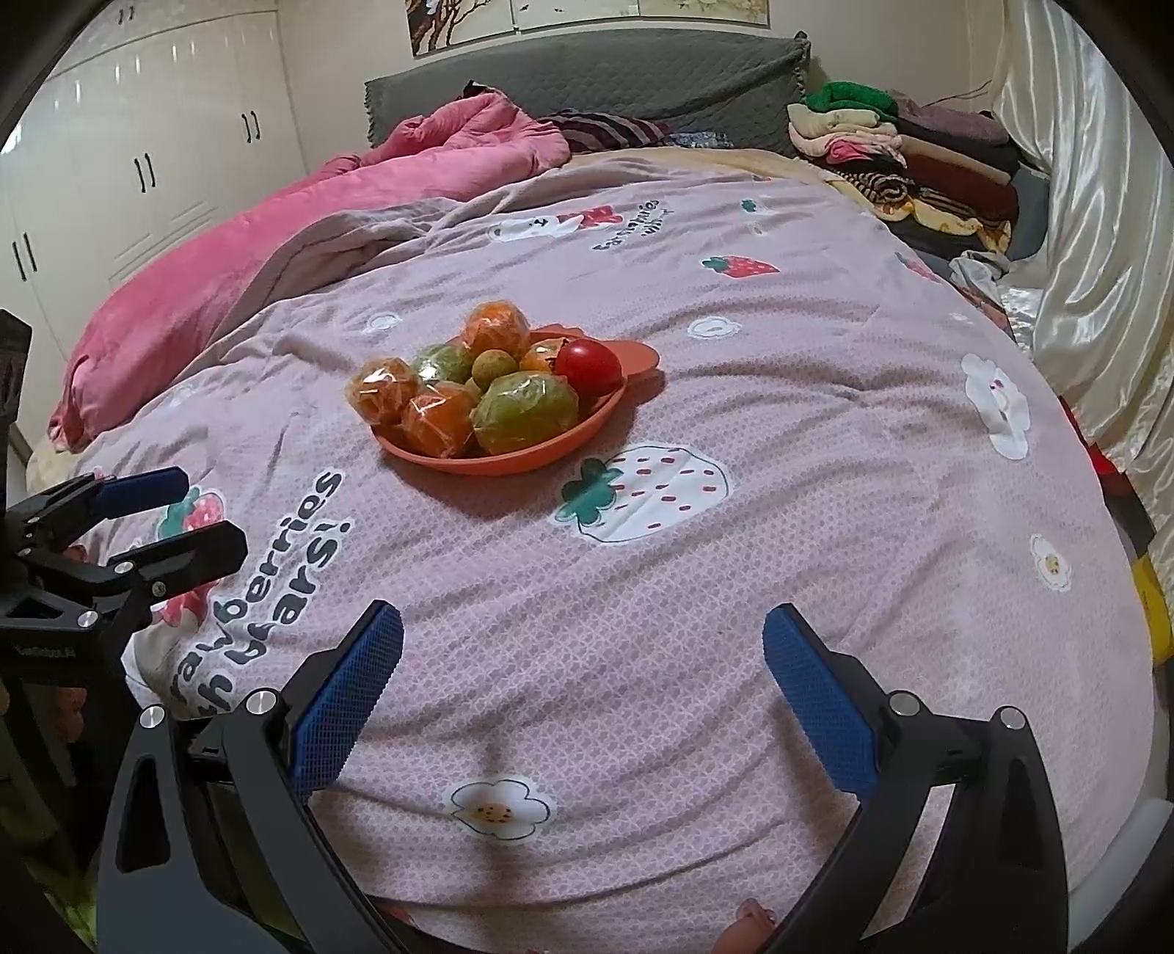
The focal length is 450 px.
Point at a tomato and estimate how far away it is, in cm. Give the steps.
Position in the image: (588, 365)
Edge pixels: (564, 344), (614, 391)
Apparent span = √((614 − 564)² + (391 − 344)²) = 69 px
Real span ≈ 3.4 cm
Depth = focal length × real span ÷ apparent span = 450 × 3.4 ÷ 69 = 22.2 cm
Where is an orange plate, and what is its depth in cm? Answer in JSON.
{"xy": [637, 359], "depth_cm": 23.8}
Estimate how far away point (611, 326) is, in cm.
29.7
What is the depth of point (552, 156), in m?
1.038
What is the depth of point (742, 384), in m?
0.238
